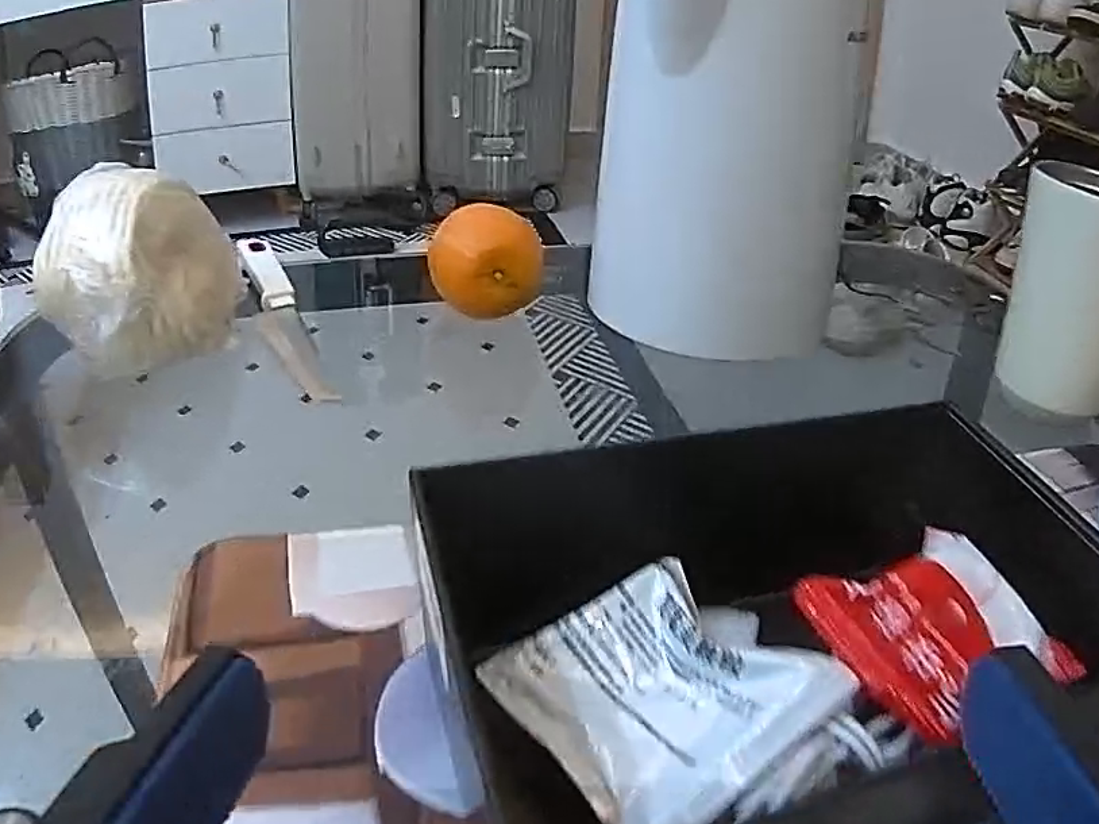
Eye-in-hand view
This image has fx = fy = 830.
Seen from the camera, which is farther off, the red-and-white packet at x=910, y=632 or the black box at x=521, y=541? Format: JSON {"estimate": "black box"}
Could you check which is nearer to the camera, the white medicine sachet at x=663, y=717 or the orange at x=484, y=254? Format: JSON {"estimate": "white medicine sachet"}
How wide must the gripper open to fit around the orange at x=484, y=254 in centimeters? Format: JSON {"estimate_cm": 6}
